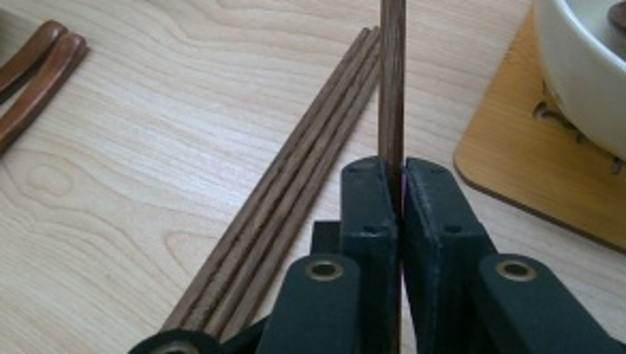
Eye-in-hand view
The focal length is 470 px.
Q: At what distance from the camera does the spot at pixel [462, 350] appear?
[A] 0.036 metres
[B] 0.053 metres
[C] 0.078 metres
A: C
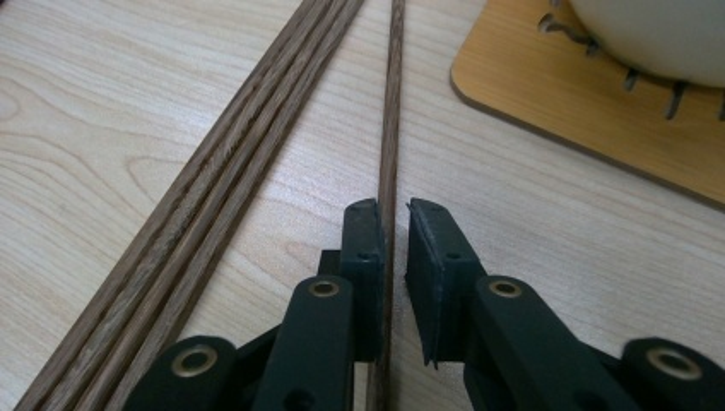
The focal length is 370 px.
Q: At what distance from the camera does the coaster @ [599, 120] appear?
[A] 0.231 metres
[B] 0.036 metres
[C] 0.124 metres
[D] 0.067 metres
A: C
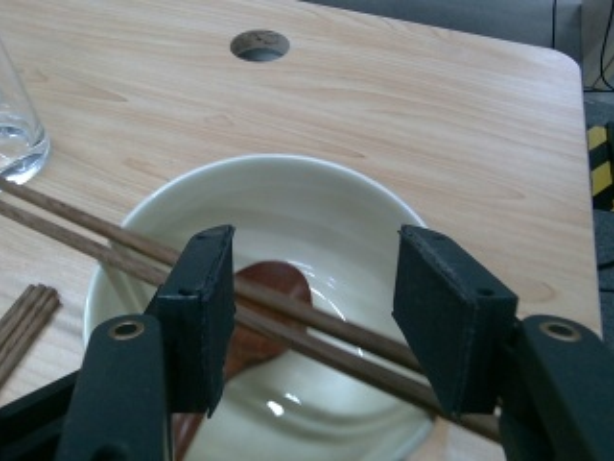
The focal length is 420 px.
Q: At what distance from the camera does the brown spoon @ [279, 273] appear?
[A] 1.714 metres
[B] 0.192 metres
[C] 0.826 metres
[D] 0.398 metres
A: B
